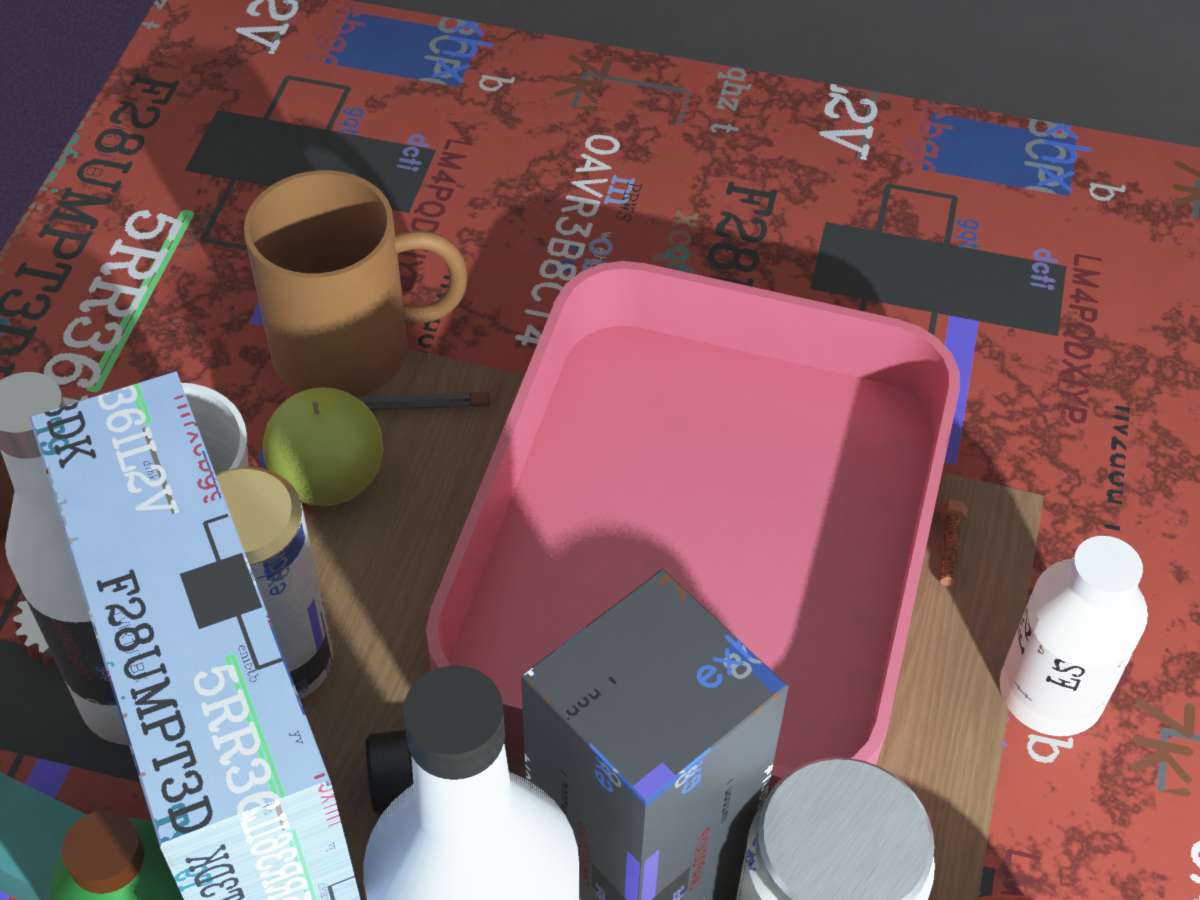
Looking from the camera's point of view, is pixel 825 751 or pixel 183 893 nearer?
pixel 183 893

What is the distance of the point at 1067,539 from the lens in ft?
3.044

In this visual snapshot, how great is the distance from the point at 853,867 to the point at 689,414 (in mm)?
344

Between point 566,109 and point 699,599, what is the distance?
37.6cm

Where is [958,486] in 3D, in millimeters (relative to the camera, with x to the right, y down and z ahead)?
(194, 20, 947)

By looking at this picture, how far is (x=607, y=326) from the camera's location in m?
1.006

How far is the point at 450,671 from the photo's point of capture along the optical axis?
20.98 inches

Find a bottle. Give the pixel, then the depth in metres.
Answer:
[112,861], 0.694 metres

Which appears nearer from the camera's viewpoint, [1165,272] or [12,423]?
[12,423]

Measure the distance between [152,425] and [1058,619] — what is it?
41.6 centimetres

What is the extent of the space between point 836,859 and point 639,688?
114mm

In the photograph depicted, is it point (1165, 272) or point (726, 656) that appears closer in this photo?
point (726, 656)

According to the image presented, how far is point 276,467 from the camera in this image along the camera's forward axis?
90.1cm

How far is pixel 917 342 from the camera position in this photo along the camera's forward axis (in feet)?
3.108

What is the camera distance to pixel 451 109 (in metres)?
1.119

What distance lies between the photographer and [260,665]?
1.846 ft

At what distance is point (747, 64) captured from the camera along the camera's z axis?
1.142 meters

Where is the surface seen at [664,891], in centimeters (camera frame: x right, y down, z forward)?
(2.6, 17.8, 70.5)

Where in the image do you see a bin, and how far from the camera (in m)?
[712,491], 0.939 m
